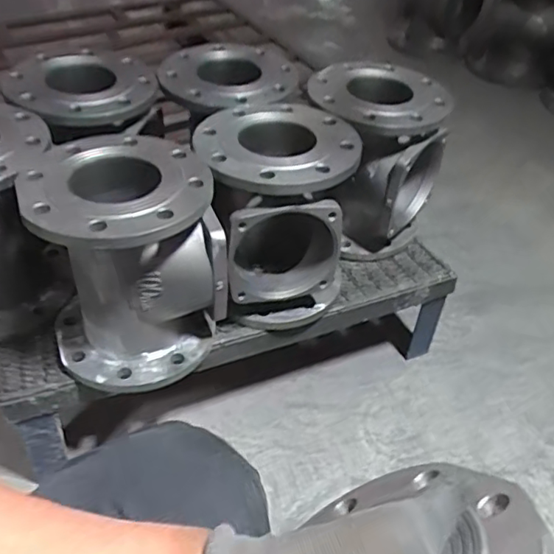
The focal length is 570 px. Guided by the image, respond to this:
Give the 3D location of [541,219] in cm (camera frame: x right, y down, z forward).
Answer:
(63.9, -14.0, 137.6)

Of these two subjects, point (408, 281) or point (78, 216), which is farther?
point (408, 281)

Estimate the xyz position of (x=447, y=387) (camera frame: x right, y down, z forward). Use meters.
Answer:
(0.302, 0.195, 1.009)

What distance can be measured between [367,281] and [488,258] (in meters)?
0.501

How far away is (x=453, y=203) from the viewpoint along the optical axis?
1.408 metres

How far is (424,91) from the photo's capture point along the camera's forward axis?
843mm

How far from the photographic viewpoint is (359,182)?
878 millimetres

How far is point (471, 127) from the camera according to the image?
5.555ft

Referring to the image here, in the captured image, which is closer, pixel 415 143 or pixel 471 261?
pixel 415 143

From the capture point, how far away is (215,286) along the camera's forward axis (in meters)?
0.690

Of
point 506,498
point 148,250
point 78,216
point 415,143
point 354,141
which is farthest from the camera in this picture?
point 415,143

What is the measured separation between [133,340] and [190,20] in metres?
1.400

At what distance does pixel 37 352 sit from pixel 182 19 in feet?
4.478

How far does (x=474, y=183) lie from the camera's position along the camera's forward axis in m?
1.461

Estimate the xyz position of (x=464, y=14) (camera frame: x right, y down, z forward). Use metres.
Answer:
(0.683, -0.957, 2.077)

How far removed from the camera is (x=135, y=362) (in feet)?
2.392

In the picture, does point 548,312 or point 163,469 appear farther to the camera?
point 548,312

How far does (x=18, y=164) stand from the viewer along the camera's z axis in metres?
0.638

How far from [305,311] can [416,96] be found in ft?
1.166

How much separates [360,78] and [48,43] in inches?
49.55

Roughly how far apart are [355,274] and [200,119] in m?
0.345

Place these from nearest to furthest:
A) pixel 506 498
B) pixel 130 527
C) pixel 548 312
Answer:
pixel 130 527 → pixel 506 498 → pixel 548 312

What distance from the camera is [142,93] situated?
81.3 cm
